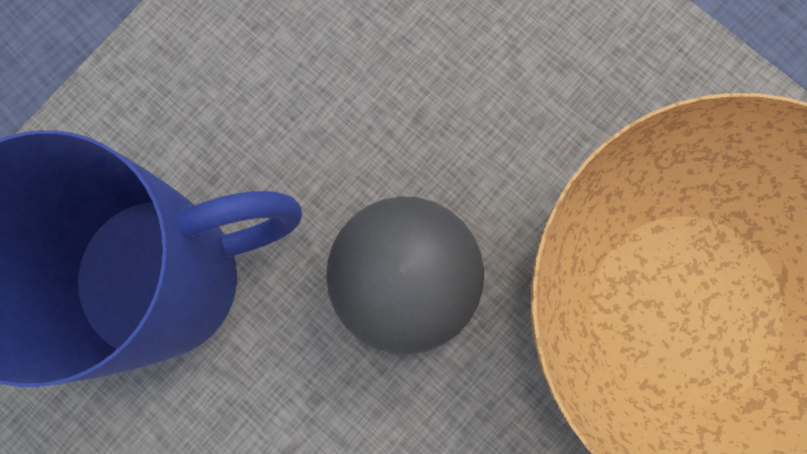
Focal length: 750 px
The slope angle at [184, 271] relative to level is 89°.
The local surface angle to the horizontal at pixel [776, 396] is 45°.
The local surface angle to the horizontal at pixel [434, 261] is 23°.
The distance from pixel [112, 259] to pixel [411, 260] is 154 mm.
